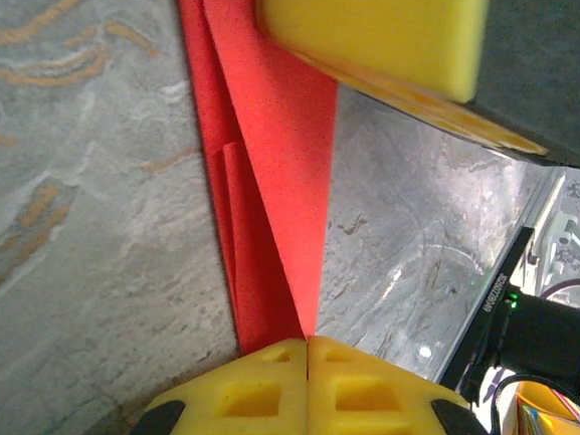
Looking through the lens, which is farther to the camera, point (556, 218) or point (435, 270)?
point (556, 218)

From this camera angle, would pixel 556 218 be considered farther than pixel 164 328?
Yes

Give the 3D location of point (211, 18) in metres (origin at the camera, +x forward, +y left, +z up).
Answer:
(0.067, 0.013, 0.034)

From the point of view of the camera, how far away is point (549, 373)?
26.9cm

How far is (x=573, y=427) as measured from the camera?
56.0cm

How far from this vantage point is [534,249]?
40.3 centimetres

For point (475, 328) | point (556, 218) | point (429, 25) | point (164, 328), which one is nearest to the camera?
point (429, 25)

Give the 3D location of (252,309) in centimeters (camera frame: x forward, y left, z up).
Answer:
(9.2, 0.9, -2.1)

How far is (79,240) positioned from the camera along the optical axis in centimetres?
6.1

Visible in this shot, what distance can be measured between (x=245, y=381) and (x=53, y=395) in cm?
3.1

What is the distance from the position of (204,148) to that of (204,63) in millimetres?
15

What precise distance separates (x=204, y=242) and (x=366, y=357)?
0.040m

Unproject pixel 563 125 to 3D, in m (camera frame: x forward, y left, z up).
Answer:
(0.060, -0.043, 0.015)

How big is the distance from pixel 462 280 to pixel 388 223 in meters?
0.124

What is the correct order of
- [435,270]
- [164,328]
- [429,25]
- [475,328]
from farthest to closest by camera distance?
[475,328] → [435,270] → [164,328] → [429,25]

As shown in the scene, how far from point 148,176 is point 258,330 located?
0.151 feet

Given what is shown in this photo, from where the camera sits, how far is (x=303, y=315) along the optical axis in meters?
0.101

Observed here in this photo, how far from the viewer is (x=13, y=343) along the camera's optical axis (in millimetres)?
58

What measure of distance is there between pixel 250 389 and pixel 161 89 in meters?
0.055

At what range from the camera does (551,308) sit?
283mm

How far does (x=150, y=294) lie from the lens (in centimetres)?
7.3

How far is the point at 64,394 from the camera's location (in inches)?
2.56

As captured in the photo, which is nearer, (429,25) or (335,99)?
(429,25)
